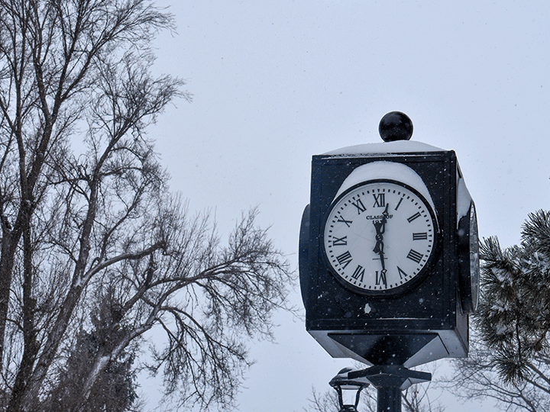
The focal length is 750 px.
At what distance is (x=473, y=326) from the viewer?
405 cm

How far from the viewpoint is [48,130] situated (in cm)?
1260

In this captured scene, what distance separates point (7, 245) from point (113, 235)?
305 centimetres

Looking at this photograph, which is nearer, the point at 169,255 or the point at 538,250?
the point at 538,250

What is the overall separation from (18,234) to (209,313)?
4311mm

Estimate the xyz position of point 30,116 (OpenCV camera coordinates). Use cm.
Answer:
(-409, -151, 1273)

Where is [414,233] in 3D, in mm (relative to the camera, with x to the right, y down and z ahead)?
(491, 95, 2637)

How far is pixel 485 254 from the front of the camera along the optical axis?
144 inches

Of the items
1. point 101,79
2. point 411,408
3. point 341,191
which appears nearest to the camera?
point 341,191

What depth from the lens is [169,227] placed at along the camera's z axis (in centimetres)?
1426

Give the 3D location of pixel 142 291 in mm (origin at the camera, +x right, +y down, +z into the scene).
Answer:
(-2418, 1555, 13805)

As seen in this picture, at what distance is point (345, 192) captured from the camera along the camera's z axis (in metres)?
2.73

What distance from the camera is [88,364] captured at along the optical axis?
12352mm

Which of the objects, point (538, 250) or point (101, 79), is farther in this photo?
point (101, 79)

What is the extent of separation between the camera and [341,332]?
2593mm

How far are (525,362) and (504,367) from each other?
121mm

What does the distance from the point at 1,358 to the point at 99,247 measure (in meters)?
3.81

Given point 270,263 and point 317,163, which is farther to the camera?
point 270,263

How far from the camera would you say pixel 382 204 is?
106 inches

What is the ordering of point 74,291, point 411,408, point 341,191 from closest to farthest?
point 341,191 → point 74,291 → point 411,408

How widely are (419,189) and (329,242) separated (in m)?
0.37

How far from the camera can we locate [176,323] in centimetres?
1438

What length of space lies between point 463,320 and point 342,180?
69 cm
